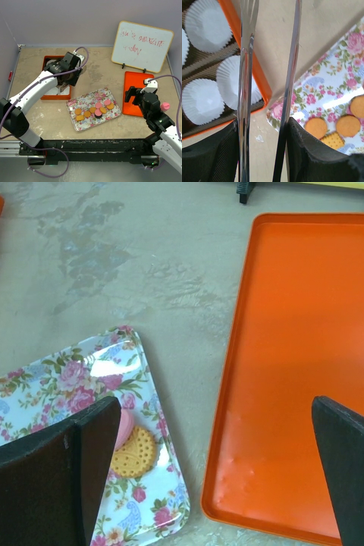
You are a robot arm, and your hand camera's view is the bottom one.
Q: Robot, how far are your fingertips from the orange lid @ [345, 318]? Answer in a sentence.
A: I'd put it at 8.8 inches.
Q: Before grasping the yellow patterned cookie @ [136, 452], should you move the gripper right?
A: no
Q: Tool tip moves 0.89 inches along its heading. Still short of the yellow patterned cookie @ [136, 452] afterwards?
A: yes
